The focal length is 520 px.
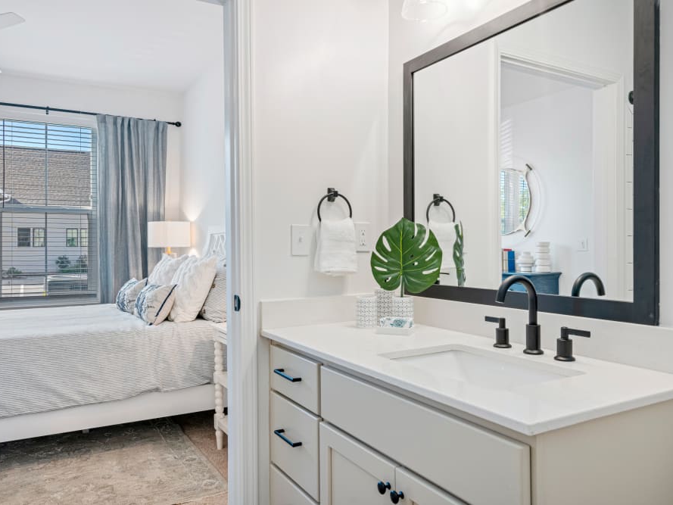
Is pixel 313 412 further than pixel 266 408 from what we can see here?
No

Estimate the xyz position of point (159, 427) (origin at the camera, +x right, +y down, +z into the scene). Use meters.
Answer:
(-1.11, 1.09, 3.22)

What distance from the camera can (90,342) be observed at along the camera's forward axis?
2.75 metres

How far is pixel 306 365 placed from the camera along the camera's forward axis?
1.50 metres

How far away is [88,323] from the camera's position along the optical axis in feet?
10.2

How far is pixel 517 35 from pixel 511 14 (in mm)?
69

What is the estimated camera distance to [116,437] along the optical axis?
3.04m

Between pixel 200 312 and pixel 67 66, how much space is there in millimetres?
2566

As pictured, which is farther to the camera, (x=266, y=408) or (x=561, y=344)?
(x=266, y=408)

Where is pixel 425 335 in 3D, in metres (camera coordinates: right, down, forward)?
(0.29, 0.27, 1.68)

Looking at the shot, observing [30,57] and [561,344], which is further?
[30,57]

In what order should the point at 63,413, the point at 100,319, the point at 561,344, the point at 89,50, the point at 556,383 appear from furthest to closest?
the point at 89,50, the point at 100,319, the point at 63,413, the point at 561,344, the point at 556,383

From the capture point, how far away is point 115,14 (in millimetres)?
3313

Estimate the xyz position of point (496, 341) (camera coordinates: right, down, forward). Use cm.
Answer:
(45, 25, 147)

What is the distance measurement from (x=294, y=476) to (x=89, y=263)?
400cm

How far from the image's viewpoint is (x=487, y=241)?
1669 mm

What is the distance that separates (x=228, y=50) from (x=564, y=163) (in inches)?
45.8

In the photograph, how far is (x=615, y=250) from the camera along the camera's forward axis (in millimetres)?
1276

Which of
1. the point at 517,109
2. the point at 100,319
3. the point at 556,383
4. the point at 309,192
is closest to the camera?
the point at 556,383

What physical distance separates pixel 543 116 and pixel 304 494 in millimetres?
1292

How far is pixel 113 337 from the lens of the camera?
2.82 metres

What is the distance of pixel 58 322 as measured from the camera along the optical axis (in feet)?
10.3

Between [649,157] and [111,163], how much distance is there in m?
4.61
